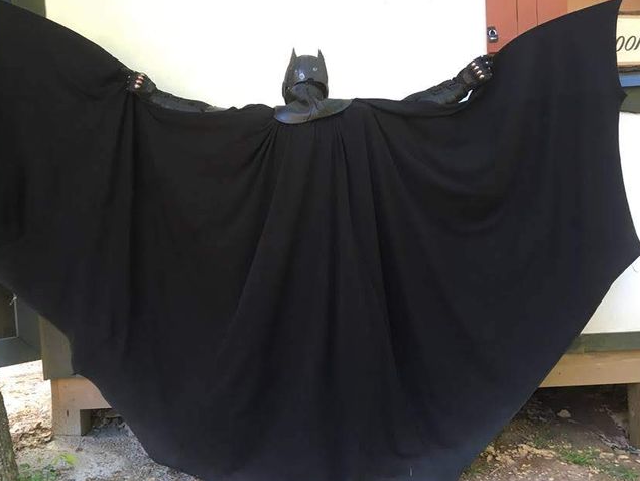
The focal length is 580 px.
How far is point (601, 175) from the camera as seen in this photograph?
257cm

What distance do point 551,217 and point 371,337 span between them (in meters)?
0.96

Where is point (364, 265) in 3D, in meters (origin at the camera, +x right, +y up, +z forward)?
(0.19, -0.11, 2.48)

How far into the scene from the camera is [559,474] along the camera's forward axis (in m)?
2.74

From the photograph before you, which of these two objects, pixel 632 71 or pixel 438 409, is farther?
pixel 632 71

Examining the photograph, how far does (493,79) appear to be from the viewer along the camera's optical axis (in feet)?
8.52

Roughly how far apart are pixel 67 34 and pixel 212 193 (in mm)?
967

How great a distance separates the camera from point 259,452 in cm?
254

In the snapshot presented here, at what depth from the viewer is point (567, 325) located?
8.36ft

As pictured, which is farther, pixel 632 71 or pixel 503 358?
pixel 632 71

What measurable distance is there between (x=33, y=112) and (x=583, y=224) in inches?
97.4

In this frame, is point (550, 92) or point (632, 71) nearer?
point (550, 92)

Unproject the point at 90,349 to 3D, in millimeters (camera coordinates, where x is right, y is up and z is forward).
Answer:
(-1014, -480, 2543)

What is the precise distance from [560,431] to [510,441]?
0.35 m

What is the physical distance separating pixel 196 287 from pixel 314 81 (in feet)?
3.51

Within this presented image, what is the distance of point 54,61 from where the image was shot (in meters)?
2.60

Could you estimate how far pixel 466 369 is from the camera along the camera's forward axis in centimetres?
258

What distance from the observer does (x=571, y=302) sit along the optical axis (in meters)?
2.56

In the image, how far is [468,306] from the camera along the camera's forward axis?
2.58 metres

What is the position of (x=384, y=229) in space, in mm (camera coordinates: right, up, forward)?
(284, 48, 2574)

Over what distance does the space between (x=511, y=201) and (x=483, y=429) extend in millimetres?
1008
